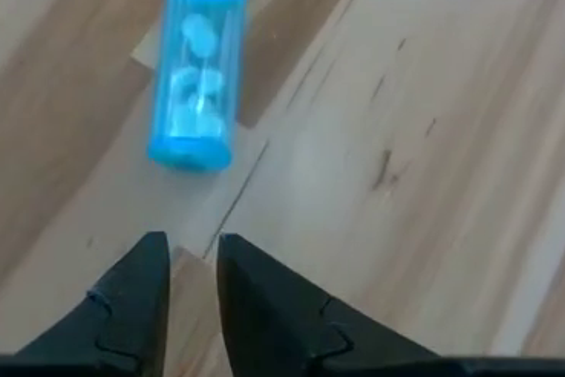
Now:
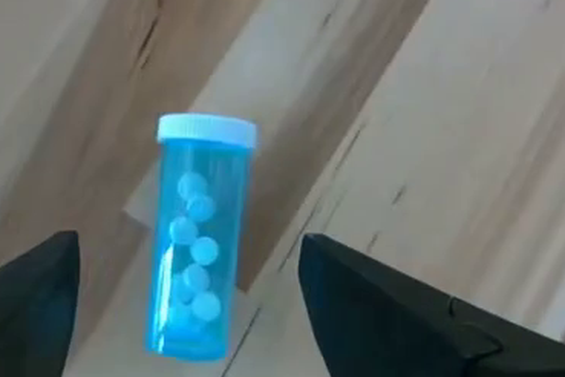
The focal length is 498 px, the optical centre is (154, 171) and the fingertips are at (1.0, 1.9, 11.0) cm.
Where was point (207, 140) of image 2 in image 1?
out of view
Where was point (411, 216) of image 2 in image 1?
[415, 65]
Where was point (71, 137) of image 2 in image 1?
out of view
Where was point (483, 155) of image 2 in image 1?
[483, 12]
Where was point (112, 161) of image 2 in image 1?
[122, 15]
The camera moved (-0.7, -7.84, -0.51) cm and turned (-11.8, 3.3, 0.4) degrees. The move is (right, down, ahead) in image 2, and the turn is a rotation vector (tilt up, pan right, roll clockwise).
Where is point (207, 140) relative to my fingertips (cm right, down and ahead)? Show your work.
Same point in image 1: out of view, so can't triangulate
Depth ≈ 13.3 cm
Right of the camera = (x − centre x) × depth / focal length = (207 − 154) × 13.3 / 498 = 1.4 cm
Down from the camera = (y − centre y) × depth / focal length = (140 − 171) × 13.3 / 498 = -0.8 cm
Offset = (right, down, depth) − fingertips = (1.4, -0.8, 13.3) − (1.0, 1.9, 11.0) = (0.4, -2.7, 2.3) cm
Between the fingers? no
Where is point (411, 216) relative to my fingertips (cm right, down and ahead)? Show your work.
Same point in image 1: (415, 65)
Lens distortion: small
Without the rotation = (415, 65) rotated by (11.8, -3.3, -0.4) degrees = (394, -46)
Disparity in y = -46 − 216 = -262 px
Pixels from centre = -46 − 171 = -217 px
Depth = (focal length × move down − pixels from centre × move ahead) / disparity = (498 × (-7.84) − (-217) × (-0.51)) / (-262) = (-3904.32 − 110.67) / (-262) = -4014.99 / (-262) = 15.3 cm
Right of the camera = (x − centre x) × depth / focal length = (411 − 154) × 15.3 / 498 = 7.9 cm
Down from the camera = (y − centre y) × depth / focal length = (216 − 171) × 15.3 / 498 = 1.4 cm
Offset = (right, down, depth) − fingertips = (7.9, 1.4, 15.3) − (1.0, 1.9, 11.0) = (6.9, -0.5, 4.3) cm
Between the fingers? no
